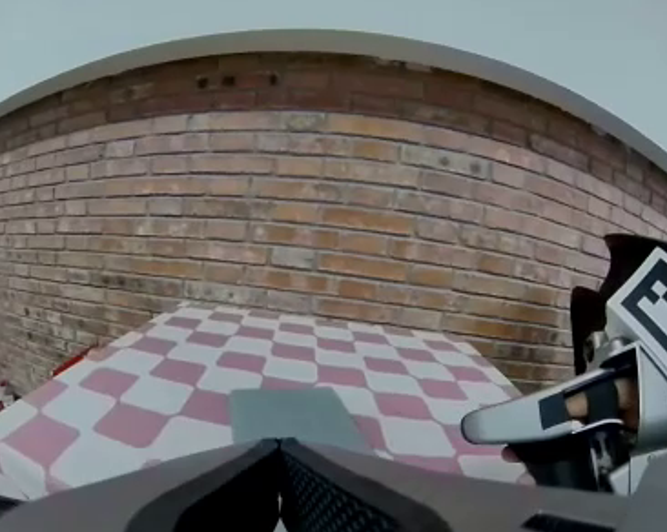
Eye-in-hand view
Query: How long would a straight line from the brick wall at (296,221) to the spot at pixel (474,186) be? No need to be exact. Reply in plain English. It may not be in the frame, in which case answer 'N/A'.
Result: The spot at pixel (474,186) lies at a distance from the brick wall at (296,221) of about 0.47 metres.
